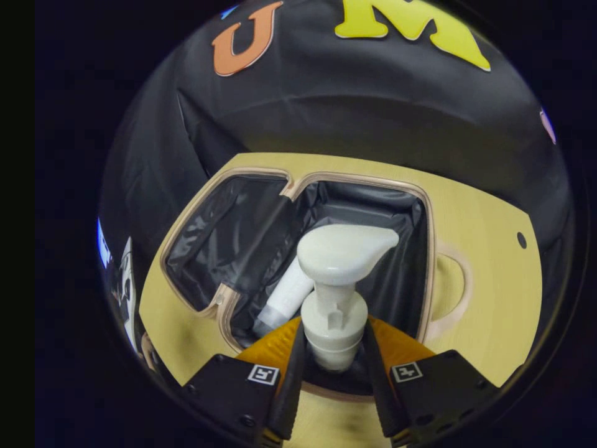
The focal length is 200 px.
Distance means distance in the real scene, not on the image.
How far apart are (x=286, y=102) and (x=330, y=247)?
0.49 metres

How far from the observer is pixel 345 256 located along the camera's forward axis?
0.08m

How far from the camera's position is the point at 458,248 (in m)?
0.27

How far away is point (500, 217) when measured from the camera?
0.28 m

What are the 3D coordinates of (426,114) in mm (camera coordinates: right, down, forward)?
(305, -332, 378)

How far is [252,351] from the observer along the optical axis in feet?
0.28

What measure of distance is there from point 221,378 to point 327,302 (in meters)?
0.07

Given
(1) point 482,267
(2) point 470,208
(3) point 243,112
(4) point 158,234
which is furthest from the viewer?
(4) point 158,234

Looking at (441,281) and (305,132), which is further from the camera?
(305,132)

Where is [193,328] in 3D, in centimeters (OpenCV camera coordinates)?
(-21.0, 21.2, 29.8)

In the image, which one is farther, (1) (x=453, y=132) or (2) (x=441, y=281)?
(1) (x=453, y=132)

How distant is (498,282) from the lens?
8.06 inches

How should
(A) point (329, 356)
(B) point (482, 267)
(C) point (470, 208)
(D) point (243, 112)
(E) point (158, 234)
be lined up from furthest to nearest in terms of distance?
1. (E) point (158, 234)
2. (D) point (243, 112)
3. (C) point (470, 208)
4. (B) point (482, 267)
5. (A) point (329, 356)

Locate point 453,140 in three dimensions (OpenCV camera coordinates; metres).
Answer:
(0.399, -0.274, 0.394)

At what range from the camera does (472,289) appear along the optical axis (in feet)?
0.72

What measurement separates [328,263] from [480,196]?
47.5cm

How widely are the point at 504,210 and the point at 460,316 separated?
30.9cm

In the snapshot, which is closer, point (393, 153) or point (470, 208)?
point (470, 208)

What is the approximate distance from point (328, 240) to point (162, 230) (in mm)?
770

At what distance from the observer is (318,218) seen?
1.225 feet

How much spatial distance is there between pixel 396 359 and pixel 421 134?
0.58 metres

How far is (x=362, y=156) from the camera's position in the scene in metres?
0.52

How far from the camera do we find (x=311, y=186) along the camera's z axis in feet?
1.20
